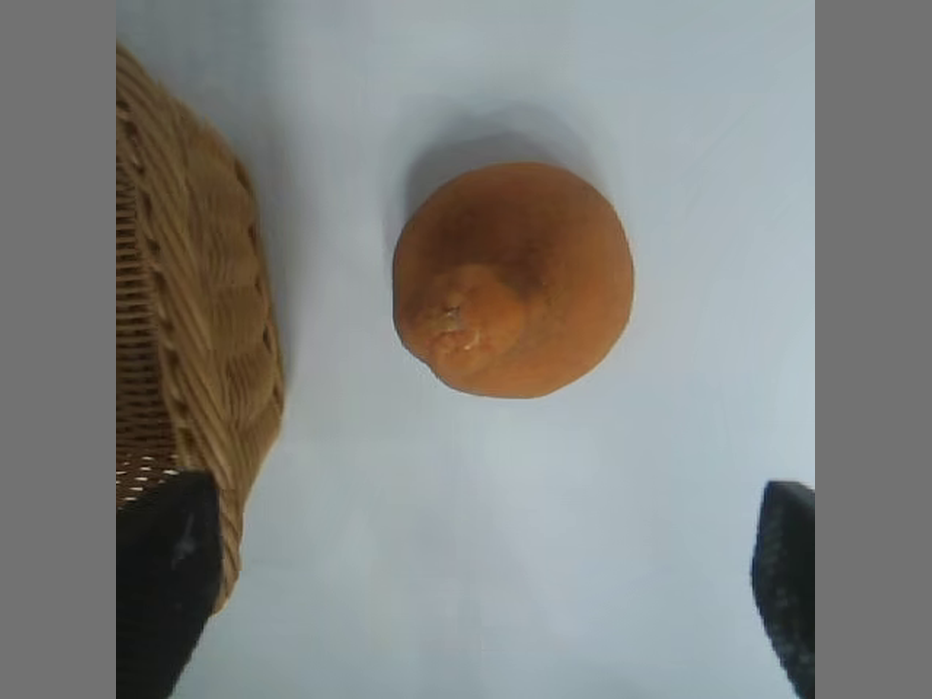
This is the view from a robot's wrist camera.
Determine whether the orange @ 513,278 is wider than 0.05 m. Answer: Yes
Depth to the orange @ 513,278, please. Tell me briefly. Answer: The distance between the lens and the orange @ 513,278 is 0.222 m.
